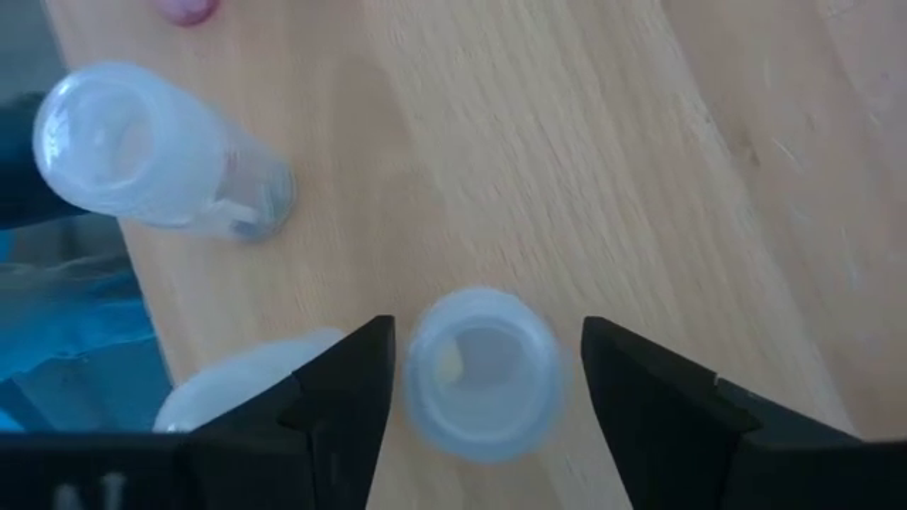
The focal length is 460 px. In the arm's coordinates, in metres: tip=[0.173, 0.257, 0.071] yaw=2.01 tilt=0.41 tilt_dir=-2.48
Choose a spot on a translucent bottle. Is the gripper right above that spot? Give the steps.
Translucent bottle: at (146, 160)
Going straight down, the gripper lands at: (496, 321)
Error right in the picture ≈ -0.070 m
Error up in the picture ≈ 0.036 m
Picture right, in the arm's axes = (cos(yaw), sin(yaw)) = (cos(2.01), sin(2.01)) = (-0.425, 0.905)
Picture up, in the arm's axes = (-sin(yaw), cos(yaw)) = (-0.905, -0.425)
Move = error right × picture right + error up × picture up = -0.070 × (-0.425, 0.905) + 0.036 × (-0.905, -0.425) = (-0.003, -0.079) m
Target = tip + move = (0.173, 0.257) + (-0.003, -0.079) = (0.170, 0.178) m
Length of the move = √((-0.003)² + (-0.079)²) = 0.079 m
Lined up (within 0.02 m)? 0.079 ≥ 0.02, so no
